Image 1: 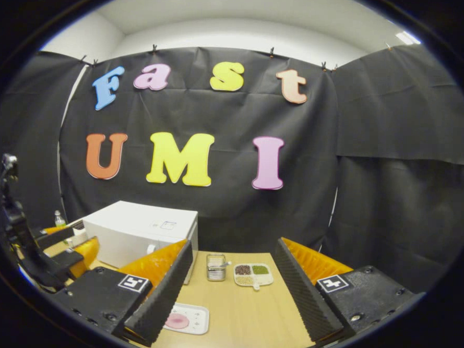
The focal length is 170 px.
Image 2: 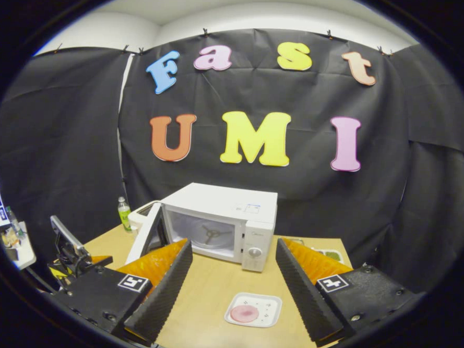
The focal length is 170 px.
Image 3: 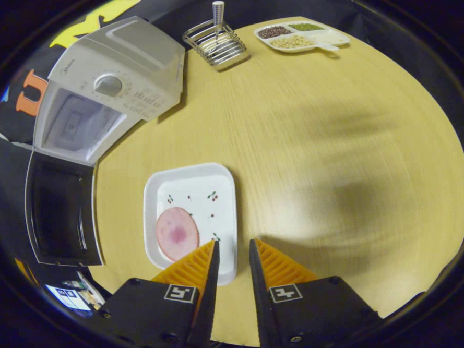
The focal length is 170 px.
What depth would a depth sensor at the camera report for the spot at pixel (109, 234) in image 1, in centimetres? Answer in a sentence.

The depth is 41.9 cm.

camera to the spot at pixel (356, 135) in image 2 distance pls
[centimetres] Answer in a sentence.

I'd estimate 63.8 cm.

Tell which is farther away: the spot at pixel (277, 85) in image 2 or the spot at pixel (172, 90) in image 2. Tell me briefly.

Farther: the spot at pixel (172, 90) in image 2

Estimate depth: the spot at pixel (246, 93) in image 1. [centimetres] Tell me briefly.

81.7 cm or so.

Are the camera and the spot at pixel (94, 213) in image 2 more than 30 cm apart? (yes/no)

Yes

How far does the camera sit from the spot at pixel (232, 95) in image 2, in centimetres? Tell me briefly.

Approximately 78.8 cm.

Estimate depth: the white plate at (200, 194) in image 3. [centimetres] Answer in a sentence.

It's 18.8 cm away.

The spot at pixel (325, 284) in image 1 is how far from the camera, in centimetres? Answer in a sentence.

I'd estimate 6.1 cm.

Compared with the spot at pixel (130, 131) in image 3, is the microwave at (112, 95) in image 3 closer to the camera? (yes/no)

Yes

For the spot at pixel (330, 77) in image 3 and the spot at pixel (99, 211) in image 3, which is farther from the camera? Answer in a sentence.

I think the spot at pixel (99, 211) in image 3.

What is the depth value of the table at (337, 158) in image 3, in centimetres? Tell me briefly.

Roughly 13.9 cm.

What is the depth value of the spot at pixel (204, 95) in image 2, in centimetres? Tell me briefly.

Approximately 81.1 cm.

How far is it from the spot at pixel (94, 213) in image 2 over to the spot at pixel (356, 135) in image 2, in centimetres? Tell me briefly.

151.2 cm

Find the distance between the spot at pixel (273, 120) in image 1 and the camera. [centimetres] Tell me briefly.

Maybe 83.5 cm.

